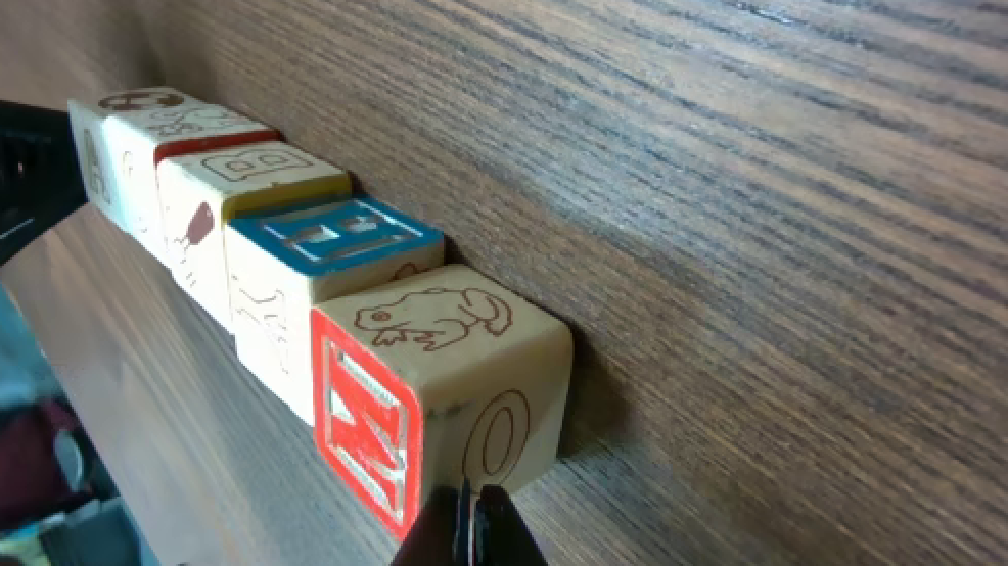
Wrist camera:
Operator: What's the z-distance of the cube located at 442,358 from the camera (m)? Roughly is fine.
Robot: about 0.09 meters
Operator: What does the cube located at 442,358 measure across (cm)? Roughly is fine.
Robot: about 4 centimeters
